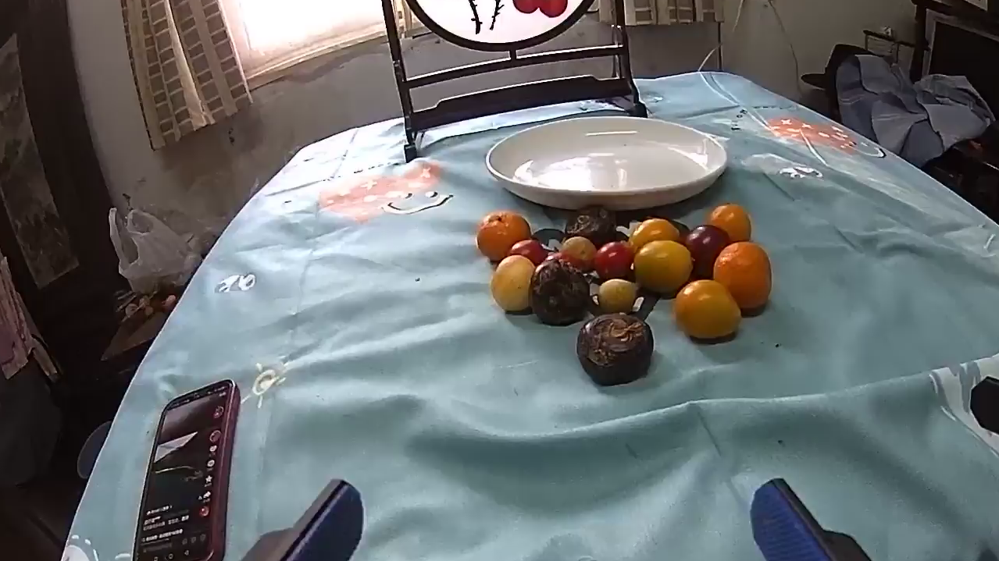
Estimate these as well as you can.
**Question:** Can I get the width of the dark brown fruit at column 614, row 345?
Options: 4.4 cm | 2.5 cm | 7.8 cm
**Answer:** 4.4 cm

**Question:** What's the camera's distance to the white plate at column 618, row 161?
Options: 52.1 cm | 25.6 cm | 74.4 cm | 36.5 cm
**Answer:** 52.1 cm

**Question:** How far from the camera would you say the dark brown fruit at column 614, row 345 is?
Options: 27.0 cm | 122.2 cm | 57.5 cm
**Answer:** 27.0 cm

